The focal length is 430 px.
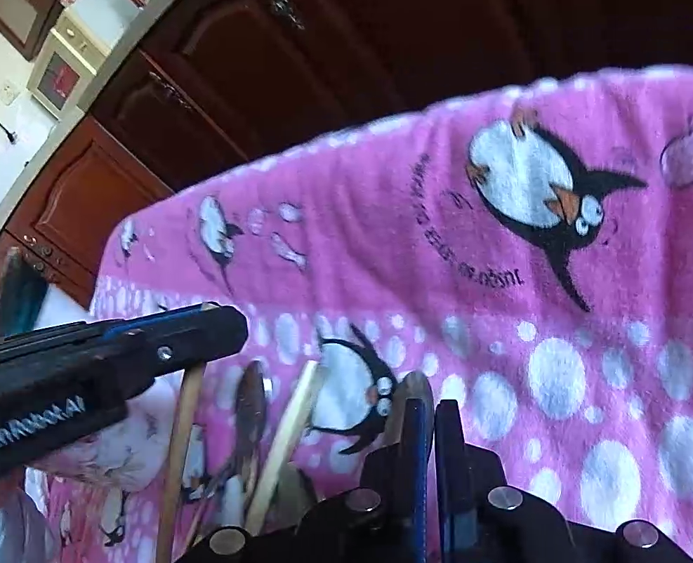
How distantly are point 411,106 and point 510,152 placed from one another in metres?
0.753

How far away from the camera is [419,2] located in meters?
0.607

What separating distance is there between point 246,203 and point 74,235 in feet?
3.687

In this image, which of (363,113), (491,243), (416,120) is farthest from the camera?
(363,113)

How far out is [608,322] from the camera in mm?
108

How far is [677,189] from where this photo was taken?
0.296 feet

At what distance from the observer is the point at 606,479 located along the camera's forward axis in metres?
0.096

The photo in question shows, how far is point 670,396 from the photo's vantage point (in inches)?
3.60

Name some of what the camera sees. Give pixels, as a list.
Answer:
- metal spoon (414, 386)

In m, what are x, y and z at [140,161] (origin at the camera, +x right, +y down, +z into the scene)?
(-0.669, -0.380, 1.237)

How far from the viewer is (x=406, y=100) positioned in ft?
2.621

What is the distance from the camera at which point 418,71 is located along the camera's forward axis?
0.733 m

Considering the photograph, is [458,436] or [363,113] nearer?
[458,436]

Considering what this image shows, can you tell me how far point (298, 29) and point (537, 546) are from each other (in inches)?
33.60

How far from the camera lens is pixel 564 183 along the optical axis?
113mm

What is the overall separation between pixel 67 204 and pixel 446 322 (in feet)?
4.159

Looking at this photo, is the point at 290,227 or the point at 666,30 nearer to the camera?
the point at 290,227

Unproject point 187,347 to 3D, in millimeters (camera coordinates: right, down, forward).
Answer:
(-55, 22, 140)
